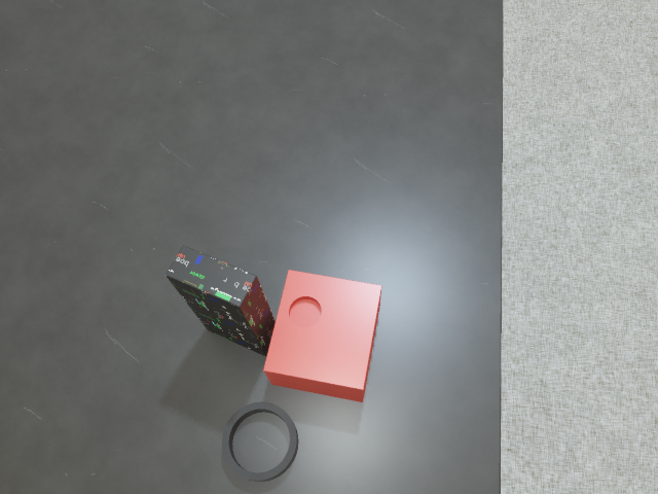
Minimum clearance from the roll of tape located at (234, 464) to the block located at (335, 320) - 0.027 metres
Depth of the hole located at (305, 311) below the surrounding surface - 0.011 metres
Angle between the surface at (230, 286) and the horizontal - 0°
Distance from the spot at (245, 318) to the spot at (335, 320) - 0.132 metres
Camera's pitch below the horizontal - 65°
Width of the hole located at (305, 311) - 0.041 metres
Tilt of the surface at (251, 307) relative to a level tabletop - 90°
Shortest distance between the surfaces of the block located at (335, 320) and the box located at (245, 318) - 0.007 metres
